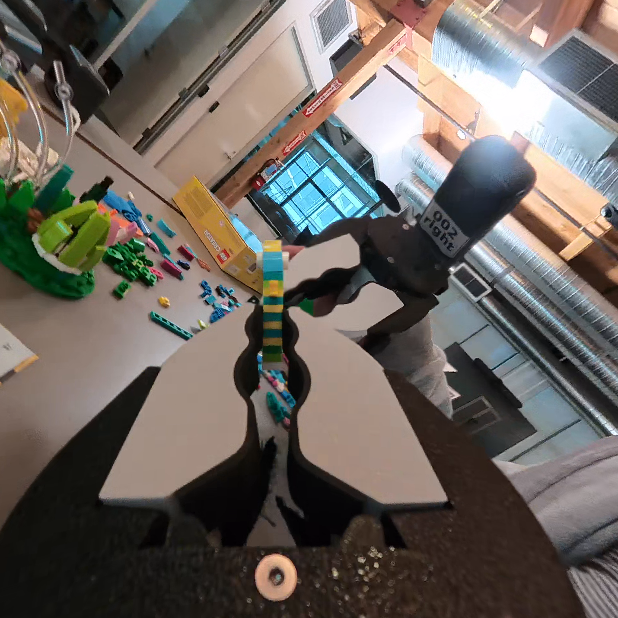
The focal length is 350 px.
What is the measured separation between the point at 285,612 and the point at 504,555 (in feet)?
0.12

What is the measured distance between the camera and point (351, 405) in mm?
83

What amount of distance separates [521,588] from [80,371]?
181mm

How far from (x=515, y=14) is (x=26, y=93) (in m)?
4.37

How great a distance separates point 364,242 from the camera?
0.27 meters

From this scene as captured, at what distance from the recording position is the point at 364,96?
17.025 ft

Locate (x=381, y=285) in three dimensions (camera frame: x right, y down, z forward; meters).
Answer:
(0.051, -0.016, 0.268)

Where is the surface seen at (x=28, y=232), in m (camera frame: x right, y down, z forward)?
(-0.160, -0.043, 0.185)

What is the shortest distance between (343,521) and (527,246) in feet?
17.18

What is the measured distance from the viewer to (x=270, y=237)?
488.8cm

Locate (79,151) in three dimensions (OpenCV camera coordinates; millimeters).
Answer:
(-264, -179, 385)

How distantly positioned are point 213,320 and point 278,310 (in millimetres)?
256

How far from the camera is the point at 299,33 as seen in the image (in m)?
4.41

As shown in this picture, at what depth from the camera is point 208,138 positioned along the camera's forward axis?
4716mm

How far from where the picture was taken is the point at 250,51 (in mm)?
4192

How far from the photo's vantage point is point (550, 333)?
5174mm

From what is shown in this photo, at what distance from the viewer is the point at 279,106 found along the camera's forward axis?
5081mm
